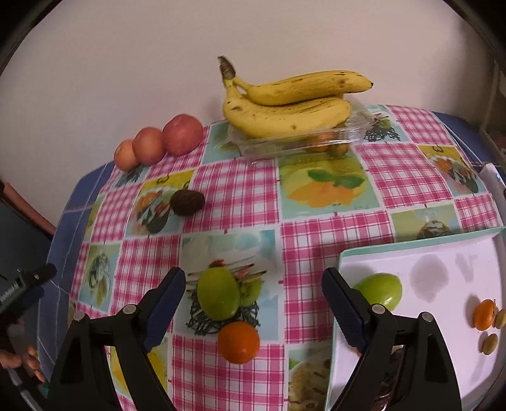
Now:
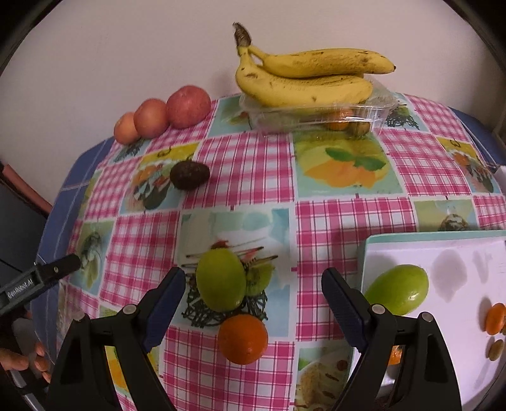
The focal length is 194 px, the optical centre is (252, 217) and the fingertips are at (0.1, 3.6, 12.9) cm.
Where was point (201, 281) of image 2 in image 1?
[201, 295]
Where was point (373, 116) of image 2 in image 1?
[350, 137]
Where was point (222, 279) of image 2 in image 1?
[219, 292]
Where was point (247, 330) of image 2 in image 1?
[242, 334]
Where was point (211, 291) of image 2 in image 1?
[210, 303]
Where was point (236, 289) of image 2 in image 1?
[231, 300]
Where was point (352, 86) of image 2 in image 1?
[330, 110]
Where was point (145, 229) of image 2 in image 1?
[150, 251]
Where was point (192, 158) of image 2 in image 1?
[189, 185]
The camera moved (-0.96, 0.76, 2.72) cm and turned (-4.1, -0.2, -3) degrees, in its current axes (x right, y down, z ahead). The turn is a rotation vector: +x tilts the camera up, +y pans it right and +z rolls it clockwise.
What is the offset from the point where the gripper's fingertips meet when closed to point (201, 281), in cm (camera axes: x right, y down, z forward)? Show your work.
Match in image 1: (201, 295)
Lens distortion: small
With the camera's turn undone = (201, 295) rotated by (4.1, 0.2, 3) degrees = (199, 277)
Disparity in y = 277 - 281 = -4 px, too small to triangulate
Estimated depth ≈ 13.4 cm
Right of the camera ≈ -3.7 cm
Down from the camera ≈ 4.8 cm
Offset = (right, down, depth) - fingertips = (-3.7, 4.8, 13.4) - (0.1, 3.6, 12.9) = (-3.8, 1.2, 0.5) cm
Is that point where the fingertips would close? maybe
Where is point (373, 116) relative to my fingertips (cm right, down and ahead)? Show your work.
Match in image 1: (350, 137)
Lens distortion: too large to triangulate
Estimated depth ≈ 16.2 cm
Right of the camera ≈ 13.4 cm
Down from the camera ≈ -11.2 cm
Offset = (right, down, depth) - fingertips = (13.4, -11.2, 16.2) - (0.1, 3.6, 12.9) = (13.3, -14.8, 3.3) cm
Is that point where the fingertips would close? no
